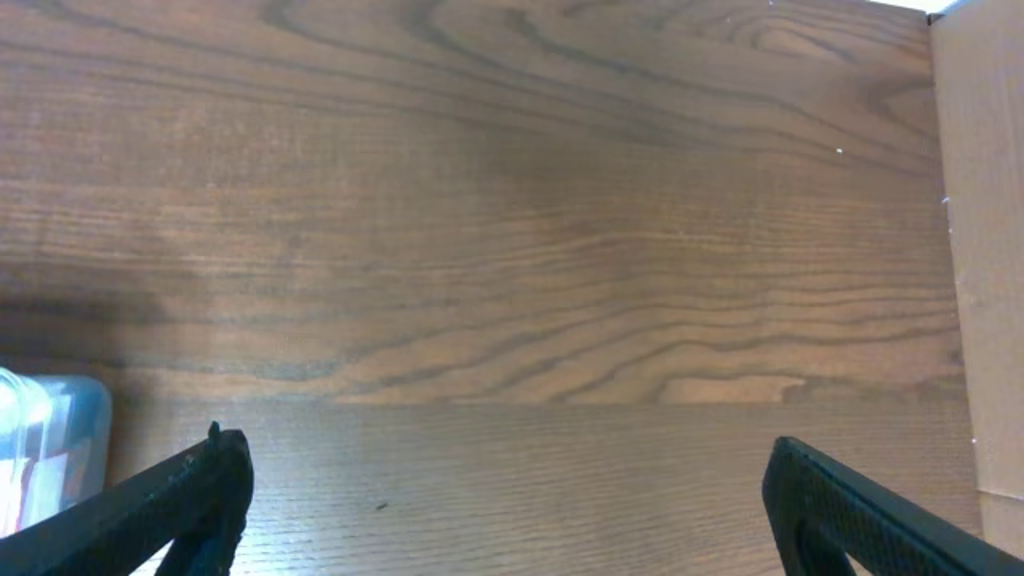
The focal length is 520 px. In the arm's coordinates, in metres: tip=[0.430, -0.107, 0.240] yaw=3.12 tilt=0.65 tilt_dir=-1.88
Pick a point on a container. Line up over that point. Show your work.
Container: at (55, 407)
Going straight down, the gripper lands at: (426, 410)
Error right in the picture: about -0.178 m
Error up in the picture: about 0.004 m
Picture right, in the arm's axes = (cos(yaw), sin(yaw)) = (cos(3.12), sin(3.12)) = (-1.000, 0.022)
Picture up, in the arm's axes = (-sin(yaw), cos(yaw)) = (-0.022, -1.000)
Move = error right * picture right + error up * picture up = -0.178 * (-1.000, 0.022) + 0.004 * (-0.022, -1.000) = (0.178, -0.008) m
New position = tip + move = (0.430, -0.107) + (0.178, -0.008) = (0.608, -0.115) m
Distance to move = sqrt(0.178^2 + (-0.008)^2) = 0.178 m
Lined up to begin with (within 0.02 m)? 0.178 >= 0.02, so no
